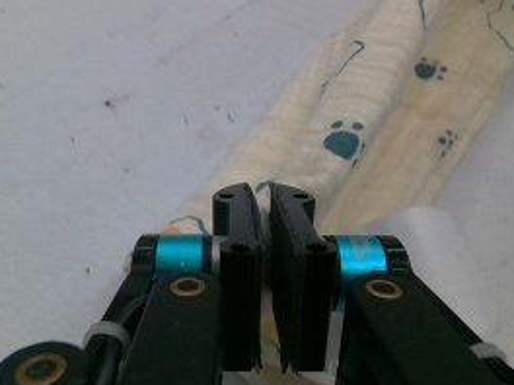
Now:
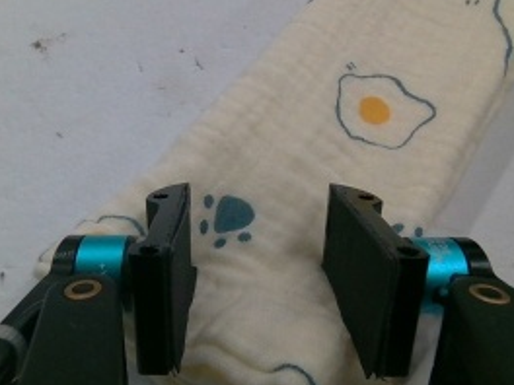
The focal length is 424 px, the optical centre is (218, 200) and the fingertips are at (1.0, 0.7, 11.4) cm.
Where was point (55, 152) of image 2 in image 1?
[123, 183]
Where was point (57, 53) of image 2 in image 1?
[122, 109]
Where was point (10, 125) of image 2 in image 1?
[89, 163]
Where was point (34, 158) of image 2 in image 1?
[107, 187]
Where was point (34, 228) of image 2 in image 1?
[109, 237]
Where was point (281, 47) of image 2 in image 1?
[286, 99]
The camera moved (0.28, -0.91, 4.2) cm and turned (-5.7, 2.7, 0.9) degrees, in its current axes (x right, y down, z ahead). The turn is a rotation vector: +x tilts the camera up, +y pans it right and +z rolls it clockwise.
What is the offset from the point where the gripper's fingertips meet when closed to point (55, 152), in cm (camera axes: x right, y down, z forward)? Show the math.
Same point in image 1: (123, 183)
Lens distortion: small
Without the rotation = (123, 183) rotated by (5.7, -2.7, -0.9) degrees = (100, 142)
Shift in x = 100 - 55 = 45 px
Pixels from centre = 100 - 218 = -118 px
Depth = (focal length × move right - pixels from centre × move ahead) / shift = (424 × 0.28 - (-118) × 4.2) / 45 = (118.72 - (-495.6)) / 45 = 614.32 / 45 = 13.7 cm
Right of the camera = (x - centre x) × depth / focal length = (55 - 218) × 13.7 / 424 = -5.3 cm
Down from the camera = (y - centre y) × depth / focal length = (152 - 200) × 13.7 / 424 = -1.6 cm
Offset = (right, down, depth) - fingertips = (-5.3, -1.6, 13.7) - (1.0, 0.7, 11.4) = (-6.3, -2.3, 2.3) cm
Between the fingers? no
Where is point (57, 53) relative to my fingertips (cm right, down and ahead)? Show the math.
Same point in image 1: (122, 109)
Lens distortion: small
Without the rotation = (122, 109) rotated by (5.7, -2.7, -0.9) degrees = (96, 64)
Shift in x = 96 - 57 = 39 px
Pixels from centre = 96 - 218 = -122 px
Depth = (focal length × move right - pixels from centre × move ahead) / shift = (424 × 0.28 - (-122) × 4.2) / 39 = (118.72 - (-512.4)) / 39 = 631.12 / 39 = 16.2 cm
Right of the camera = (x - centre x) × depth / focal length = (57 - 218) × 16.2 / 424 = -6.2 cm
Down from the camera = (y - centre y) × depth / focal length = (53 - 200) × 16.2 / 424 = -5.6 cm
Offset = (right, down, depth) - fingertips = (-6.2, -5.6, 16.2) - (1.0, 0.7, 11.4) = (-7.2, -6.3, 4.8) cm
Between the fingers? no
